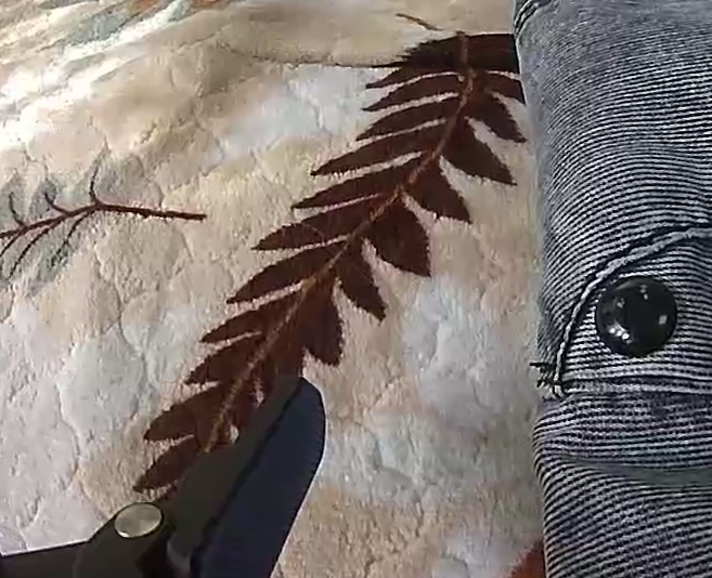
Prompt: Report the point-to-point distance between the spot at (63,199) and the blanket near (108,221). (Unit: m) Roughly is fine.
Response: around 0.03 m

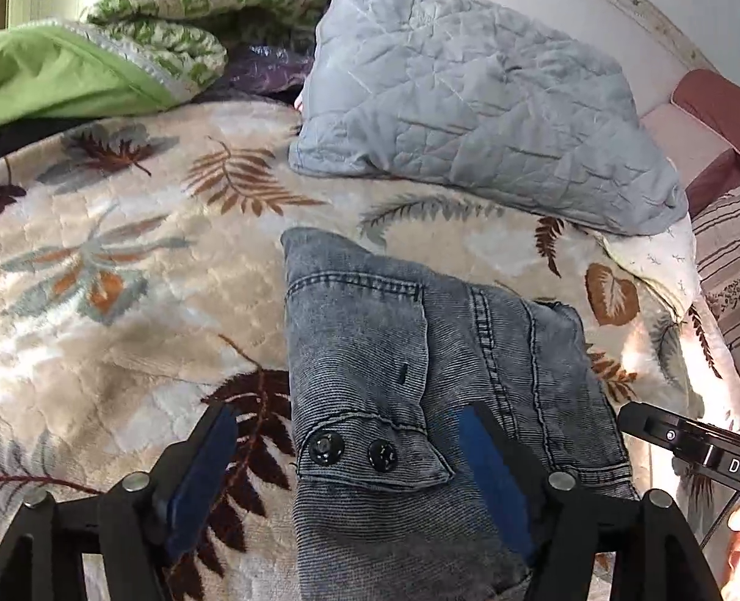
Prompt: Report the point-to-point distance between the grey quilted pillow near (469,91) and the leaf-print blanket near (72,316). (Unit: m) Roughly is fine.
Response: around 0.47 m

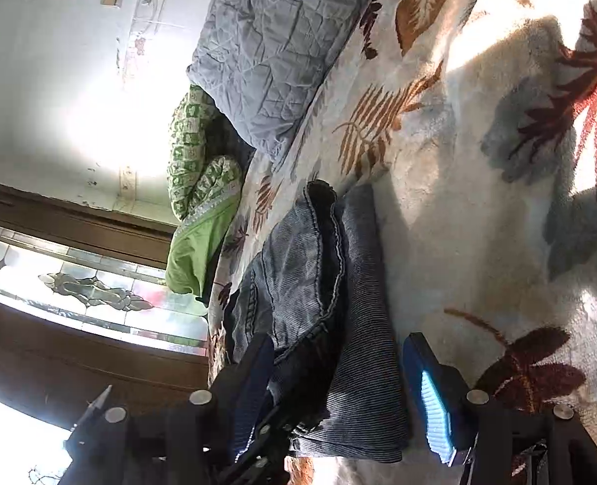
Prompt: Report the point-to-point distance between the pants near (325,285) and the spot at (173,289). (Unit: m) Roughly is fine.
Response: around 0.78 m

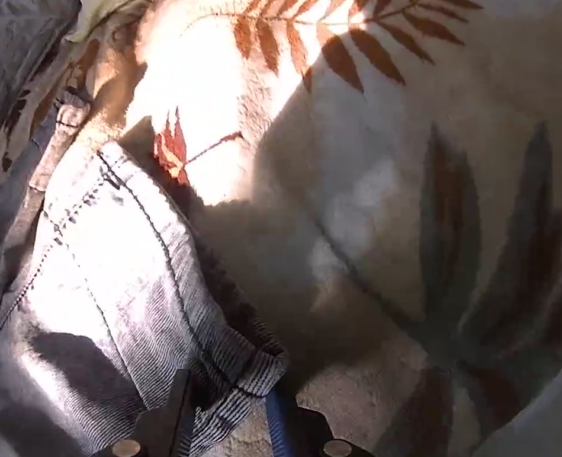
Prompt: Report the point-to-point distance between the spot at (401,402) and the spot at (436,242). (Unit: m) Roughly is fine.
Response: around 0.06 m

